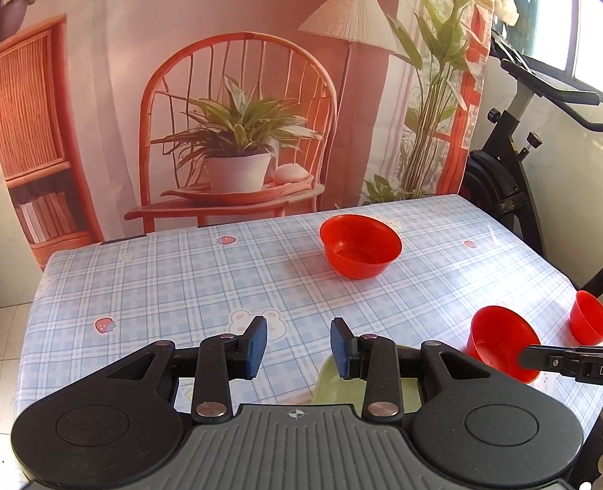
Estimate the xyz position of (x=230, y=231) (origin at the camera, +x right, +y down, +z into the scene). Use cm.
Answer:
(-11.5, -2.2, 46.7)

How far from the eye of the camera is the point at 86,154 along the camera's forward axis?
0.418 meters

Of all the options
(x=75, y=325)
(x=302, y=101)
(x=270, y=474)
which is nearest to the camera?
(x=270, y=474)

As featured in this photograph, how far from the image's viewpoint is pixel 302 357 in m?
0.294

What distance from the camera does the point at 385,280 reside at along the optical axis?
404mm

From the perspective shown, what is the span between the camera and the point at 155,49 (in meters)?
0.369

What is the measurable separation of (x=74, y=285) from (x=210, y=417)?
0.412 m

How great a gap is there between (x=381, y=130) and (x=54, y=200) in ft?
2.478

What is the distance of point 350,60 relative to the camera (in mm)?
515

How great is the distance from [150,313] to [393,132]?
0.667 meters

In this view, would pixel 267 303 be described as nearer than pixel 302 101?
Yes

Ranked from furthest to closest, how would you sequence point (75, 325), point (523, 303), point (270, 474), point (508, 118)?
point (508, 118) → point (523, 303) → point (75, 325) → point (270, 474)

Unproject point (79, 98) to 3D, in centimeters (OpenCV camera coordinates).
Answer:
(-38.4, -26.2, 35.1)

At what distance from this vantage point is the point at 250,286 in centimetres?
37.0

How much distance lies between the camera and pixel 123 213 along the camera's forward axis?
52.8 centimetres

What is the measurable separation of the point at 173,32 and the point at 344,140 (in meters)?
0.441

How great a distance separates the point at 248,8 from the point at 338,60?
0.212 meters

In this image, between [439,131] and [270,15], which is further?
[439,131]

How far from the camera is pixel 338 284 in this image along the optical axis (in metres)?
0.390

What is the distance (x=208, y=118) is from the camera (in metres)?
0.492

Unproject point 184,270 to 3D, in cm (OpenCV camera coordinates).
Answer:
(-16.0, 3.5, 37.9)

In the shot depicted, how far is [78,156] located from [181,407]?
478mm

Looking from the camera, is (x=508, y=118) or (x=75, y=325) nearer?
(x=75, y=325)
